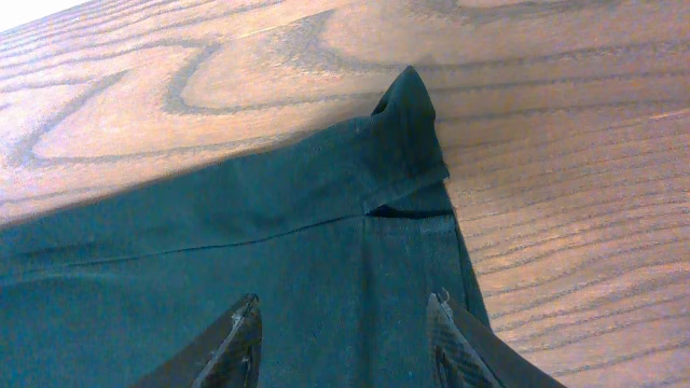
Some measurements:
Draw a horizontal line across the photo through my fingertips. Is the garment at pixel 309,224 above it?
Yes.
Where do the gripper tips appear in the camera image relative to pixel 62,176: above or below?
Below.
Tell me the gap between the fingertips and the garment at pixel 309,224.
Around 10.6 centimetres.
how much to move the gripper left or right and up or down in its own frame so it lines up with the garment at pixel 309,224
Left by 1.9 centimetres; down by 2.8 centimetres.
